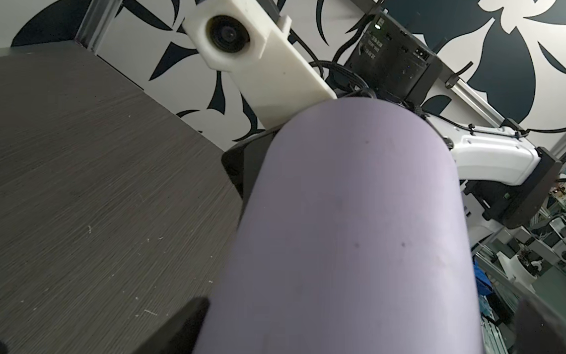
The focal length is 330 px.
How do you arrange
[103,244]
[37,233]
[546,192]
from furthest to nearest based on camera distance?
[103,244] > [37,233] > [546,192]

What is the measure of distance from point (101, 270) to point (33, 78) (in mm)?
377

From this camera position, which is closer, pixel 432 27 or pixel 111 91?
pixel 432 27

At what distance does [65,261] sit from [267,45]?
0.437 metres

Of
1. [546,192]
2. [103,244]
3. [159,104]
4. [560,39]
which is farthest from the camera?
[159,104]

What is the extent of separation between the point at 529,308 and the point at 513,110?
0.764m

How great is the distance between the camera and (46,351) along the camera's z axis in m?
0.426

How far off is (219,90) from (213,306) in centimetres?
80.8

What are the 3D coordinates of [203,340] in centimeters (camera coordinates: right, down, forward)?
(-1.6, 3.4, 8.7)

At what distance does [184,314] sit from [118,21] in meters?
0.913

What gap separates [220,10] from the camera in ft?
0.508

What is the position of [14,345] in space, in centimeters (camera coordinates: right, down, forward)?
(-25.1, 14.8, 41.7)

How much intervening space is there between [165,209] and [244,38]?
20.11 inches

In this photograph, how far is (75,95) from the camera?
702mm

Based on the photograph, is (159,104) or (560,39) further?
(159,104)

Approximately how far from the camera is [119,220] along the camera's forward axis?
0.572 m

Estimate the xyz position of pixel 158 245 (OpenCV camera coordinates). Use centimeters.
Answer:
(-18.0, 9.1, 58.0)

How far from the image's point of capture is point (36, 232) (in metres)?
0.500

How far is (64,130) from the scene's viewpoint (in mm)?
633

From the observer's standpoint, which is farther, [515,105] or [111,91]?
[111,91]

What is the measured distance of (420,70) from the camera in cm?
22.0

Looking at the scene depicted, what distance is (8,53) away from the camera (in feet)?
2.274

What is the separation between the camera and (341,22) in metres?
0.694
